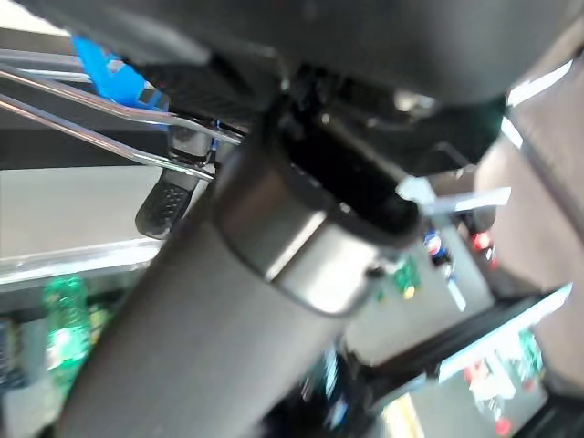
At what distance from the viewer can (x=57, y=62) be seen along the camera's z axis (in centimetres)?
57.6

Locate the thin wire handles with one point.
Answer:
(83, 99)
